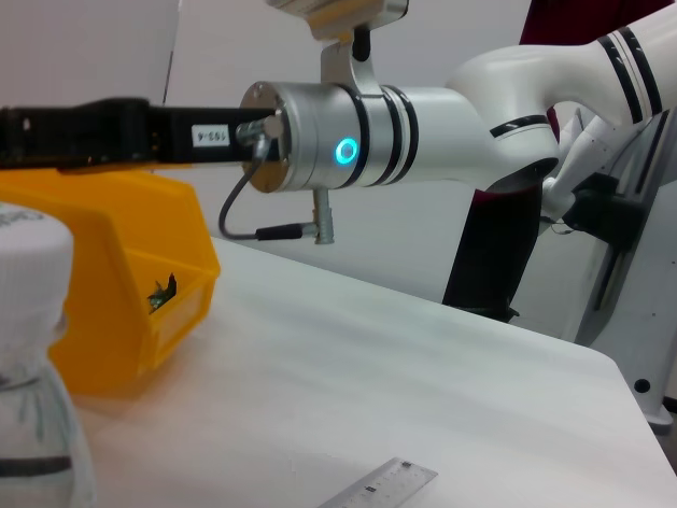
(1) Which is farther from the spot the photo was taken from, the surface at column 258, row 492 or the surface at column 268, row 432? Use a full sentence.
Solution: Ranking the surface at column 258, row 492 and the surface at column 268, row 432 by depth, the farther comes out as the surface at column 268, row 432.
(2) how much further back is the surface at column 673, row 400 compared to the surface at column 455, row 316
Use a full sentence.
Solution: Taking the surface at column 455, row 316 as the reference, the surface at column 673, row 400 is farther away by 2065 mm.
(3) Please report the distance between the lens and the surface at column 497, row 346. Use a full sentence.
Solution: Seen from the camera, the surface at column 497, row 346 lies at a depth of 682 mm.
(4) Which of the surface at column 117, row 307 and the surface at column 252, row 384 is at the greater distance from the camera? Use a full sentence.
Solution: Between the surface at column 117, row 307 and the surface at column 252, row 384, the more distant from the lens is the surface at column 252, row 384.
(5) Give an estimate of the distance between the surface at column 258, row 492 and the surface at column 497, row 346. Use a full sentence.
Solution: The vector from the surface at column 258, row 492 to the surface at column 497, row 346 has a length of 389 mm.
